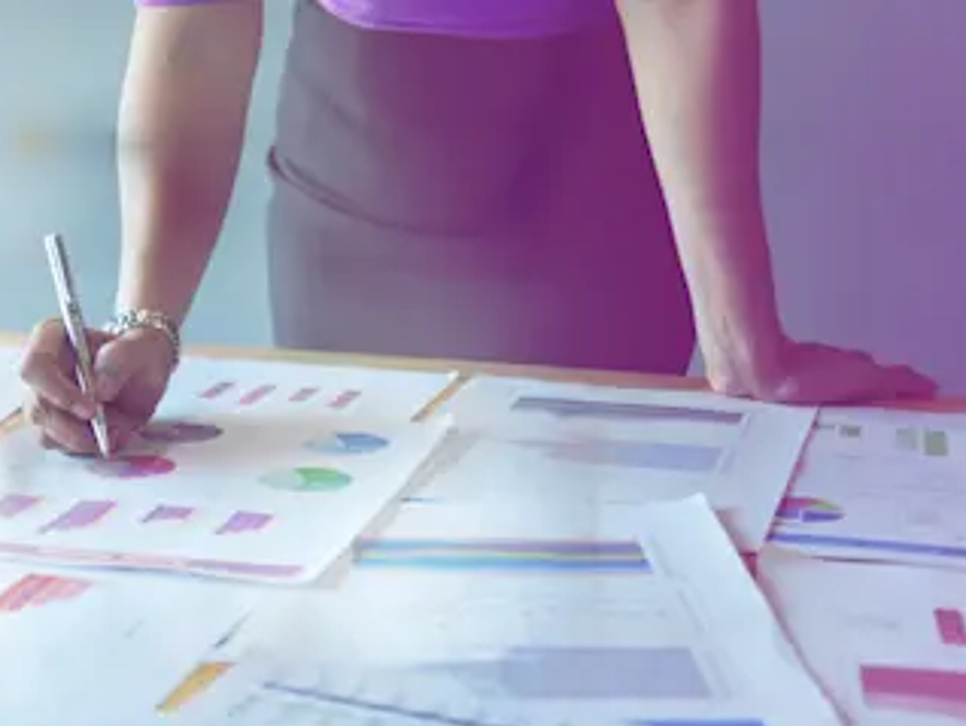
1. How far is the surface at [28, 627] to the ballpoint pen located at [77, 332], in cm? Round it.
approx. 33 centimetres
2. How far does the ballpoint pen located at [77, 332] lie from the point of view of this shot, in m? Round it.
approx. 1.45 metres
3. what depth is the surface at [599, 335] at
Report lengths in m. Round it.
approx. 1.85 metres
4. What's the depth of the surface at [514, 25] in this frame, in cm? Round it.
approx. 182 centimetres
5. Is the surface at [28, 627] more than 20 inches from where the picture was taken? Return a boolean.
true
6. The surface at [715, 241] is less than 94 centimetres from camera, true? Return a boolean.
false
